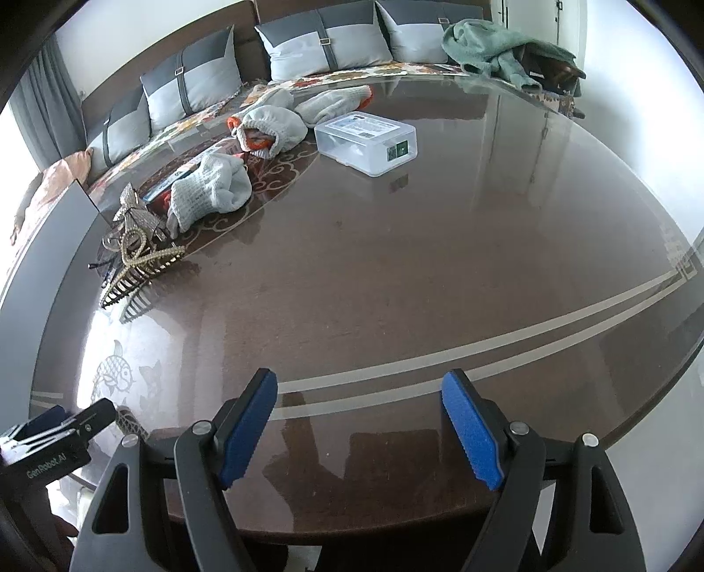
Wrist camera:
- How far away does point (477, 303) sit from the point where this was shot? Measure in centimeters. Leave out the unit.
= 14.0
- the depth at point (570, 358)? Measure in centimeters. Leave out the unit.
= 11.3
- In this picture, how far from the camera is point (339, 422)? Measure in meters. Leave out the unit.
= 0.117
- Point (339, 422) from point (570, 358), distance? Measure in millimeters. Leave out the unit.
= 128
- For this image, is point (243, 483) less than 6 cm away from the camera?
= No.
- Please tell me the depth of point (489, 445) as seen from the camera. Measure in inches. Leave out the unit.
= 2.6
